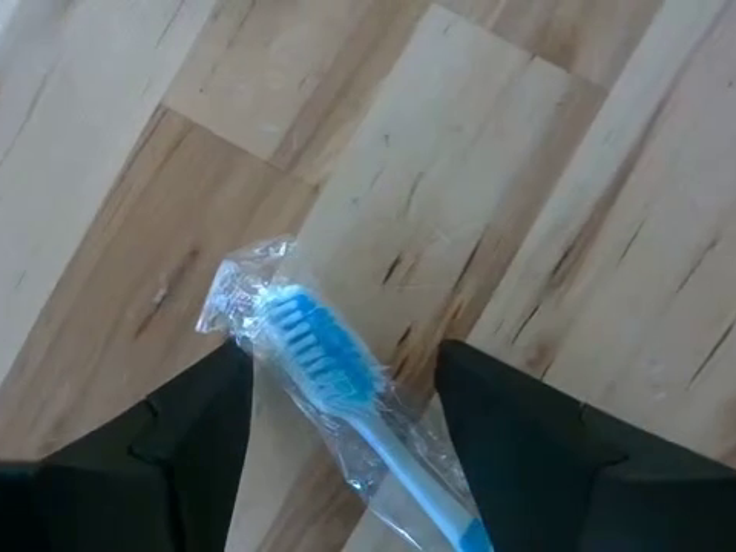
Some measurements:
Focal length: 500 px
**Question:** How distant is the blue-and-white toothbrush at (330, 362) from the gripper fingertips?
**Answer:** 0.006 meters

